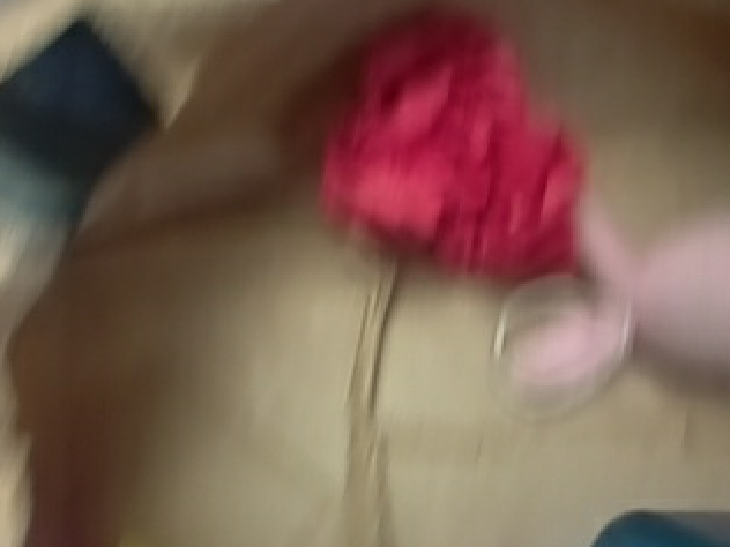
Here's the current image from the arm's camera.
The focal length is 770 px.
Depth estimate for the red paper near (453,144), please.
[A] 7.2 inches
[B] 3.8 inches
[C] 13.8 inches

[A]

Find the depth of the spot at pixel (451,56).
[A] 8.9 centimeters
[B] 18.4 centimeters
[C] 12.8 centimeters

[B]

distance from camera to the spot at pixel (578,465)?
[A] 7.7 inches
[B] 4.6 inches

[A]

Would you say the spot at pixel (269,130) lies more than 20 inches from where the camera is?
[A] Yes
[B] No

[B]

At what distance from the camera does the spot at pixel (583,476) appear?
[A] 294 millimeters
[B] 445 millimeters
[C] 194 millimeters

[C]

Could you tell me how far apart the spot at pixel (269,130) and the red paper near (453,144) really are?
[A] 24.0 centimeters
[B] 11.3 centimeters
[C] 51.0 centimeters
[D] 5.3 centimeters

[D]

